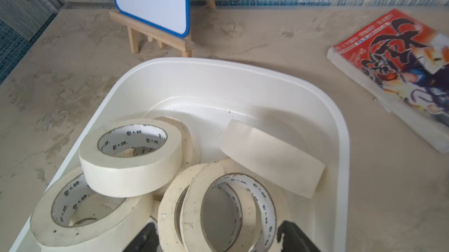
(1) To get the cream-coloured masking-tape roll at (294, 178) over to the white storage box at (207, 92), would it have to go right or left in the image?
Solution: left
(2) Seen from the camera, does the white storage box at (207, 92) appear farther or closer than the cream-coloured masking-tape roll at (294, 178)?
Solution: farther
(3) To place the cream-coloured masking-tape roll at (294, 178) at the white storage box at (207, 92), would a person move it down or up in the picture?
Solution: up
